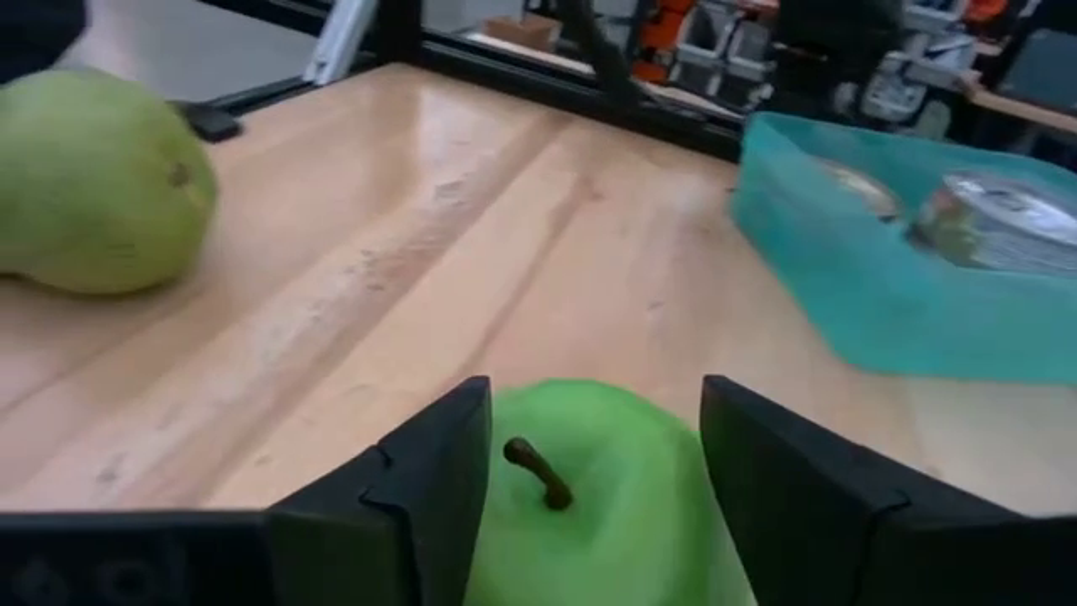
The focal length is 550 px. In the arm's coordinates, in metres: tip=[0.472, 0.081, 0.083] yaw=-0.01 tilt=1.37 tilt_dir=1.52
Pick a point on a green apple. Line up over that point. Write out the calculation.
Green apple: at (599, 531)
Where the gripper would land: (592, 403)
Offset right in the picture ~ 0.000 m
Offset up in the picture ~ -0.026 m
Picture right, in the arm's axes = (cos(yaw), sin(yaw)) = (cos(-0.01), sin(-0.01)) = (1.000, -0.010)
Picture up, in the arm's axes = (-sin(yaw), cos(yaw)) = (0.010, 1.000)
Move = offset right * picture right + offset up * picture up = 0.000 * (1.000, -0.010) + (-0.026) * (0.010, 1.000) = (0.000, -0.026) m
Target = tip + move = (0.472, 0.081) + (0.000, -0.026) = (0.472, 0.055) m
Distance to move = sqrt(0.000**2 + (-0.026)**2) = 0.026 m
Lined up to begin with (within 0.02 m)? 0.026 >= 0.02, so no
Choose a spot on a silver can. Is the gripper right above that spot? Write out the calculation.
Silver can: at (997, 224)
Where the gripper would land: (592, 403)
Offset right in the picture ~ 0.229 m
Offset up in the picture ~ 0.176 m
Picture right, in the arm's axes = (cos(yaw), sin(yaw)) = (cos(-0.01), sin(-0.01)) = (1.000, -0.010)
Picture up, in the arm's axes = (-sin(yaw), cos(yaw)) = (0.010, 1.000)
Move = offset right * picture right + offset up * picture up = 0.229 * (1.000, -0.010) + 0.176 * (0.010, 1.000) = (0.231, 0.174) m
Target = tip + move = (0.472, 0.081) + (0.231, 0.174) = (0.703, 0.255) m
Distance to move = sqrt(0.231**2 + 0.174**2) = 0.289 m
Lined up (within 0.02 m)? 0.289 >= 0.02, so no
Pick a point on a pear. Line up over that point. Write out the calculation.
Pear: at (106, 169)
Where the gripper would land: (592, 403)
Offset right in the picture ~ -0.155 m
Offset up in the picture ~ 0.093 m
Picture right, in the arm's axes = (cos(yaw), sin(yaw)) = (cos(-0.01), sin(-0.01)) = (1.000, -0.010)
Picture up, in the arm's axes = (-sin(yaw), cos(yaw)) = (0.010, 1.000)
Move = offset right * picture right + offset up * picture up = -0.155 * (1.000, -0.010) + 0.093 * (0.010, 1.000) = (-0.154, 0.095) m
Target = tip + move = (0.472, 0.081) + (-0.154, 0.095) = (0.318, 0.176) m
Distance to move = sqrt((-0.154)**2 + 0.095**2) = 0.181 m
Lined up to begin with (within 0.02 m)? 0.181 >= 0.02, so no
